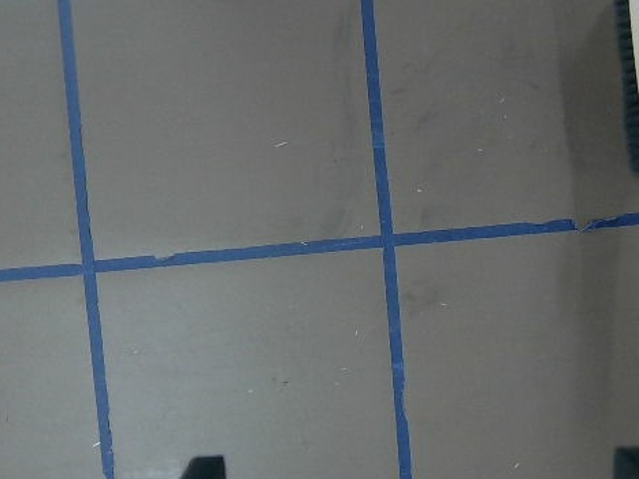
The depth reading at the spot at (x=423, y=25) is 50.3 centimeters.
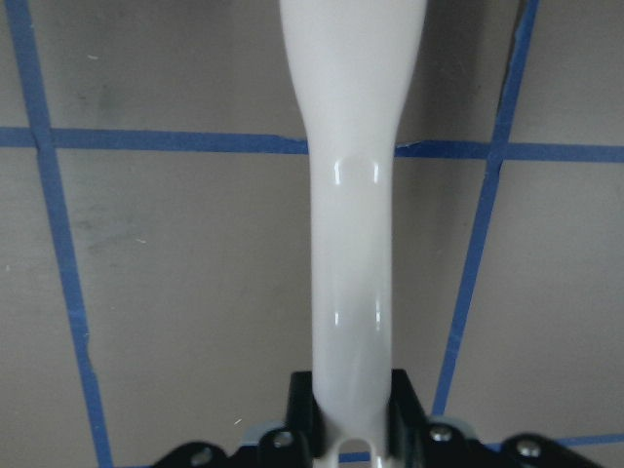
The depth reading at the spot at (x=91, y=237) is 24.5 centimeters.
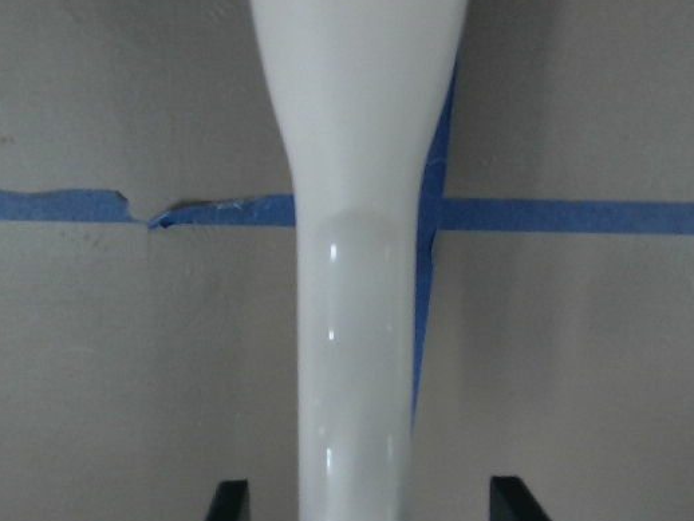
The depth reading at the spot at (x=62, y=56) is 15.5 centimeters.
